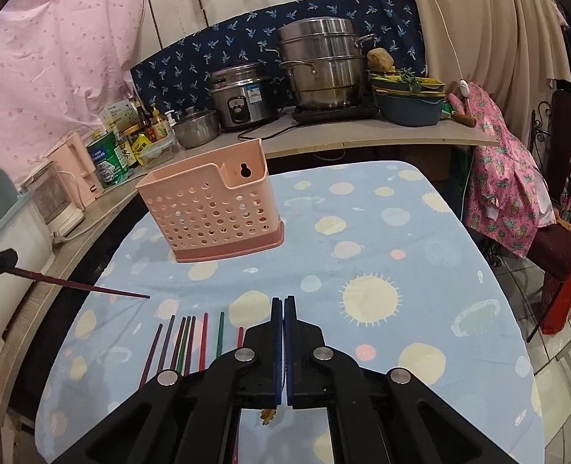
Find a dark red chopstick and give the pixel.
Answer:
(83, 286)

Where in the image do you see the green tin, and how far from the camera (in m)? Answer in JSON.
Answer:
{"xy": [104, 157], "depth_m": 0.706}

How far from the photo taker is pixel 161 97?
3.471ft

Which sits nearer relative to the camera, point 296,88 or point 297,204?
point 297,204

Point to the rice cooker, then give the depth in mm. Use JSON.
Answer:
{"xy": [242, 97], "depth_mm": 790}

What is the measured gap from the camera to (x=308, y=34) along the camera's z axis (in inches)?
22.19

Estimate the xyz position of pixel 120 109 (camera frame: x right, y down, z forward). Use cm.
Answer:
(-82.7, -63.2, 92.5)

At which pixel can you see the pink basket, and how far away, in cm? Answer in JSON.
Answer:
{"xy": [213, 216], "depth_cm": 32.5}

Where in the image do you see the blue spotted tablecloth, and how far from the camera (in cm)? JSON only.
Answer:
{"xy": [382, 256], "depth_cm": 29.5}

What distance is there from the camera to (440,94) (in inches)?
20.91

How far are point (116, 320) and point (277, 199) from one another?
1.180 feet

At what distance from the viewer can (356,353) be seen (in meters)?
0.21

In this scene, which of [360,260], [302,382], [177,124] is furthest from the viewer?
[177,124]

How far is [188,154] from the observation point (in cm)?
80.5

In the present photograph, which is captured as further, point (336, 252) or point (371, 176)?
point (371, 176)

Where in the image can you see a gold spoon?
[268,415]

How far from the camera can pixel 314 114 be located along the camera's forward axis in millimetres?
730

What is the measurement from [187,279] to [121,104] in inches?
46.41

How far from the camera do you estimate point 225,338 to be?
250mm

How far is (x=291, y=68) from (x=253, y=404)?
847 mm

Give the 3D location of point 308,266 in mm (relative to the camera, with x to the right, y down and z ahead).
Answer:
(29, 44, 310)

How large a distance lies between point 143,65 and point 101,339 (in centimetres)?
130.7

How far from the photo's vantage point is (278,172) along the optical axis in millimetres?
648
